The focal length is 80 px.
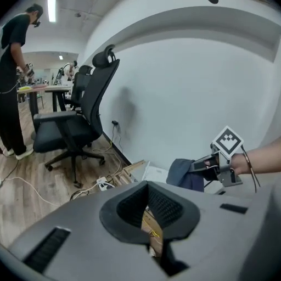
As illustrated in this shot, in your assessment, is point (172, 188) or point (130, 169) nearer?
point (172, 188)

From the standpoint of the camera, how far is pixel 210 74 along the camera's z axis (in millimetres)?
284

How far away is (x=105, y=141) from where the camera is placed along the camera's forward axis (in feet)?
4.096

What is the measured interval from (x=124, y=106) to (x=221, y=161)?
884mm

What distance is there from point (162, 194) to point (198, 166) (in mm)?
196

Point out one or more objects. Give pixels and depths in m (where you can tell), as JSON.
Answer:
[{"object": "person", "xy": [5, 82]}, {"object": "cloth", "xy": [183, 173], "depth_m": 0.220}, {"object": "router", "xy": [155, 175], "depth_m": 0.474}]

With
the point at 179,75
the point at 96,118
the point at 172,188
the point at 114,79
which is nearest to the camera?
the point at 172,188

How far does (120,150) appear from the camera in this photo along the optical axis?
3.407 feet

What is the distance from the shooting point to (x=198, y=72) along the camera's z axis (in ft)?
1.068

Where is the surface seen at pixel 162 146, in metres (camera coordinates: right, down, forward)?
(0.167, 0.048, 0.609)

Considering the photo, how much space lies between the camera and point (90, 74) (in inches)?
51.47

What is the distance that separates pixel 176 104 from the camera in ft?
1.550

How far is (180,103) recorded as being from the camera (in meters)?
0.454

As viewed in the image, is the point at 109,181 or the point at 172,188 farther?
the point at 109,181

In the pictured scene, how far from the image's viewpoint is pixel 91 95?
54.5 centimetres

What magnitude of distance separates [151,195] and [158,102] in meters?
0.594

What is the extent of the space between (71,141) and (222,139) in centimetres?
70.7

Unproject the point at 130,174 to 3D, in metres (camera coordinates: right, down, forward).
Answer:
(-0.064, 0.211, 0.488)
